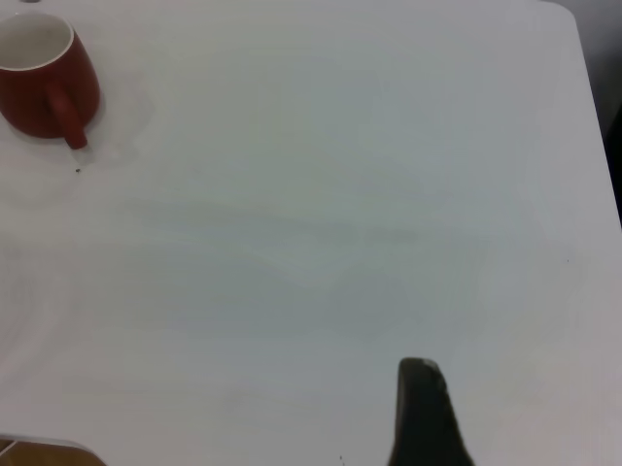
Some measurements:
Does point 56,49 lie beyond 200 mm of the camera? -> Yes.
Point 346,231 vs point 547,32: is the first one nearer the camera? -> Yes.
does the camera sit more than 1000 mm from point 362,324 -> No.
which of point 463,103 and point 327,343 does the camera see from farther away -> Point 463,103.
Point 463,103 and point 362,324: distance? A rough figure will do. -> 277 mm.
